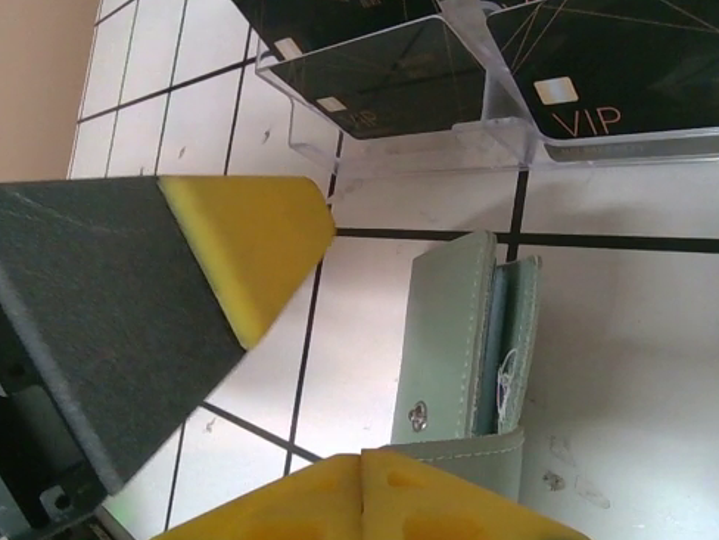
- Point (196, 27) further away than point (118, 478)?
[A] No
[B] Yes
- B
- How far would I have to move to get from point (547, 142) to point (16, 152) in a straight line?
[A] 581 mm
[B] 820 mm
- A
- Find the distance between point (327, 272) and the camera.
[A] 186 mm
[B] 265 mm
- B
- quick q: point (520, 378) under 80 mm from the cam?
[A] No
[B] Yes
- A
